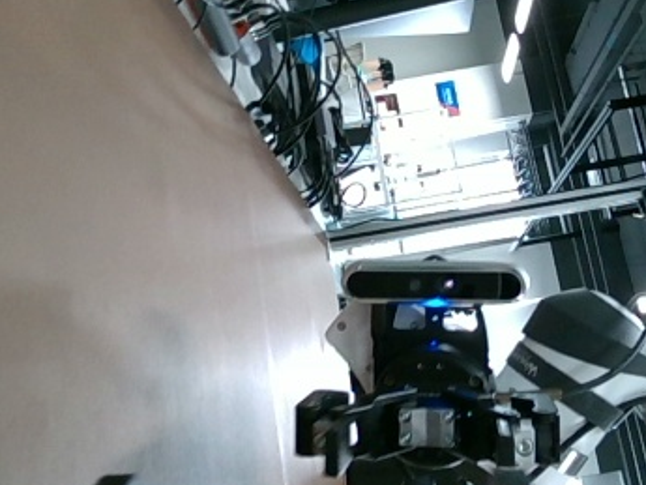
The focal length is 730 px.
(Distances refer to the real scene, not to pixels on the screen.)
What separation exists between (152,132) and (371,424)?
0.277 metres

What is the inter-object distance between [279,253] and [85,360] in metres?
0.633

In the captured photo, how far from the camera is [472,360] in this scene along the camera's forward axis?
406mm

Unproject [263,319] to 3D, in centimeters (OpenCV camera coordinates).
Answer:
(-6.5, 8.4, 80.4)

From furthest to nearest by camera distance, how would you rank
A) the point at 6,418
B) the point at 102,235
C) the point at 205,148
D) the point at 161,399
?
1. the point at 205,148
2. the point at 161,399
3. the point at 102,235
4. the point at 6,418

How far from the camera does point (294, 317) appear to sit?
1.029 m

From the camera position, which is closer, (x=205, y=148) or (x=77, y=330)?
(x=77, y=330)

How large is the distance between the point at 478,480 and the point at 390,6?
92.1 centimetres

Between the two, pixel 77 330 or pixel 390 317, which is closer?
pixel 77 330

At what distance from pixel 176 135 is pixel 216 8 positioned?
8.48 inches

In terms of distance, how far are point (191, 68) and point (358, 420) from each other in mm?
429

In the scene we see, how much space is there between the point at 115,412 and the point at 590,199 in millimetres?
1300

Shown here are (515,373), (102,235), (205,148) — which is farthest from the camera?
(205,148)

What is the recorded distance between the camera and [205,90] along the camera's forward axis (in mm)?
726

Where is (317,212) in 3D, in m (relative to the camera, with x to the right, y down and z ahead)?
(-0.010, -0.062, 1.482)

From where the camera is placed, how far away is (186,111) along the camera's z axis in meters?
0.638

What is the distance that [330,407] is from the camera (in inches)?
15.16

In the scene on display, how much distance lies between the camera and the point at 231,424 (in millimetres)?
608

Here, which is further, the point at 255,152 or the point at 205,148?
the point at 255,152

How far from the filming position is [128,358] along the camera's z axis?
41.9 centimetres

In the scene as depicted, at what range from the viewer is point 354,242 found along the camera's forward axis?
1.539m

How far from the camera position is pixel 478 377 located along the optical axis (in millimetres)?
398

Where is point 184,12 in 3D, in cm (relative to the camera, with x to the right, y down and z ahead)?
(-13.1, -22.0, 69.2)
